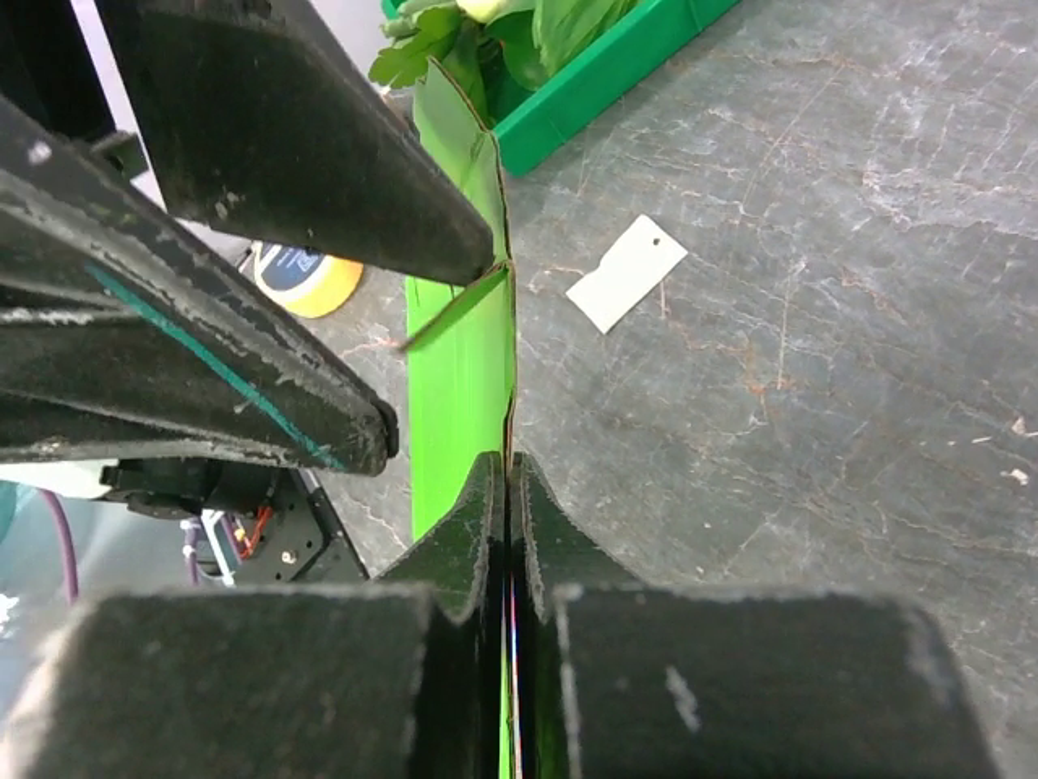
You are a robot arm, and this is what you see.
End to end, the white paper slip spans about 7.7cm.
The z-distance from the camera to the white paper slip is 44.3cm.
